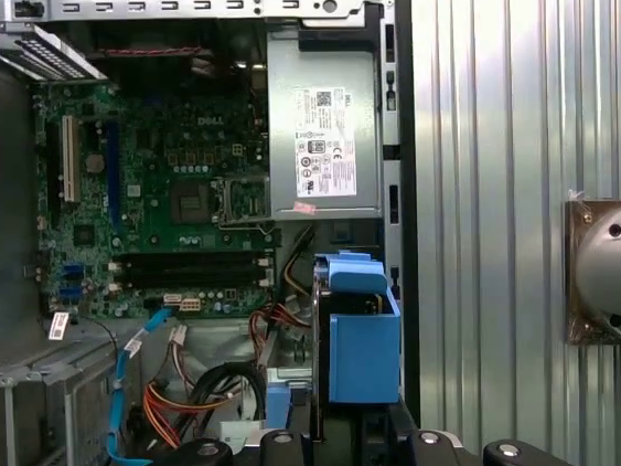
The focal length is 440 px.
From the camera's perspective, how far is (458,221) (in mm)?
470

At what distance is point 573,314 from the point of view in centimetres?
46.1

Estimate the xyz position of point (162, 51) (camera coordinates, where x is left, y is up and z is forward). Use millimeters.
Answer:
(102, 125, 304)

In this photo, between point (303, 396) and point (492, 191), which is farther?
point (492, 191)

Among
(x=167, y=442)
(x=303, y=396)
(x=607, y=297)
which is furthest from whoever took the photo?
(x=607, y=297)

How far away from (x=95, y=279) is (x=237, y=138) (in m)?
0.206

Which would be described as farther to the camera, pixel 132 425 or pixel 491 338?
pixel 491 338

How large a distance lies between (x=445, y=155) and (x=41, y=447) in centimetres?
52.0

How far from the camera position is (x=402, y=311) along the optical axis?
11.84 inches

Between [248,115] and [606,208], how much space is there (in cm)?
39.3

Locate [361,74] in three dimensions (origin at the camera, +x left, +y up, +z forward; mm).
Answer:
(-36, 113, 312)

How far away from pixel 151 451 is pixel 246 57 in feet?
1.206

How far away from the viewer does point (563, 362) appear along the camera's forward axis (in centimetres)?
47.0

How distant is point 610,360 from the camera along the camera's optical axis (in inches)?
18.49

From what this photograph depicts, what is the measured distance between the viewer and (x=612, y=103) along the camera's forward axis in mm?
469

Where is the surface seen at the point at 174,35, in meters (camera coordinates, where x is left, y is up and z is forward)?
(0.096, 0.139, 0.310)

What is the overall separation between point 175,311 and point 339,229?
7.42 inches

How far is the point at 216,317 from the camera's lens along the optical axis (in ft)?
1.494

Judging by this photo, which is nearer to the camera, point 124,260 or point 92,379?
point 92,379

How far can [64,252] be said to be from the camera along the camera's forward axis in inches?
17.73

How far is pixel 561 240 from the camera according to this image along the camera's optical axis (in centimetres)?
46.9

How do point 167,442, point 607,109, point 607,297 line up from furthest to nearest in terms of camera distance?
point 607,109 → point 607,297 → point 167,442
